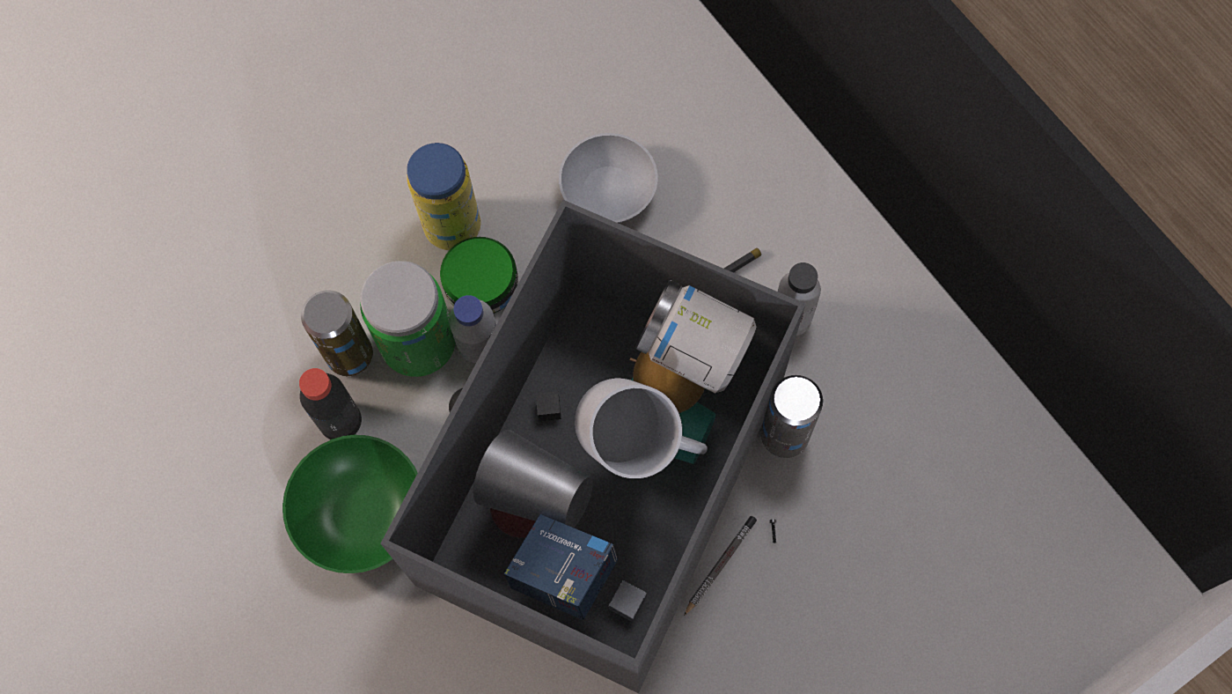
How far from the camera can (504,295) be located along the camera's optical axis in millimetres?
1635

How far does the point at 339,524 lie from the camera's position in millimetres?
1583

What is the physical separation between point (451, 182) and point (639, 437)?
334 millimetres

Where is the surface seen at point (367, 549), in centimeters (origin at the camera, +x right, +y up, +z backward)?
(-26.3, -21.4, -157.1)

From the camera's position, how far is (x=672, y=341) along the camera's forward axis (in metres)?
1.410

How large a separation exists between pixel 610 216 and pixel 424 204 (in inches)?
9.02

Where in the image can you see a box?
(561,566)

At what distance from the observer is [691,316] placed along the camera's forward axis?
4.622 ft

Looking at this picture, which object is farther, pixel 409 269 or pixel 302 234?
pixel 302 234

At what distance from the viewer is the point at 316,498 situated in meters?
1.585

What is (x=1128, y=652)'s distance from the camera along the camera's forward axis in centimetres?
153.0

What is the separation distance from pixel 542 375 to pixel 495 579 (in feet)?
0.752

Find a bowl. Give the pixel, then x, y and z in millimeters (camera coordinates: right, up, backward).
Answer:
(609, 176), at (-8, 196, -1711)

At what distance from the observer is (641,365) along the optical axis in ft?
4.891

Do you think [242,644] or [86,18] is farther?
[86,18]

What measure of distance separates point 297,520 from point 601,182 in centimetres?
51.1

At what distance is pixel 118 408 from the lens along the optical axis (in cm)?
163.4

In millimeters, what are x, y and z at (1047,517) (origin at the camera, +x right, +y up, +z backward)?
(459, -181, -1577)

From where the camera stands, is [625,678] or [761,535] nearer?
[625,678]
